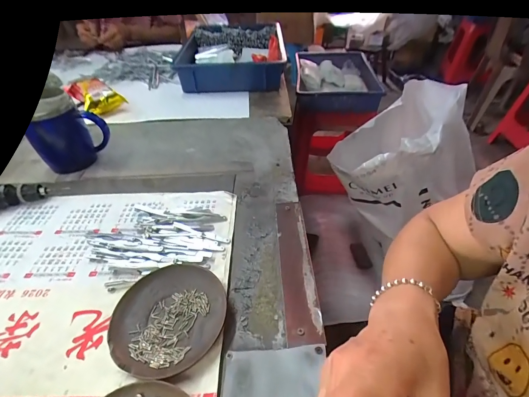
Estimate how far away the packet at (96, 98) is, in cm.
71.1
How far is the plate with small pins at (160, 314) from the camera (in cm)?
30.7
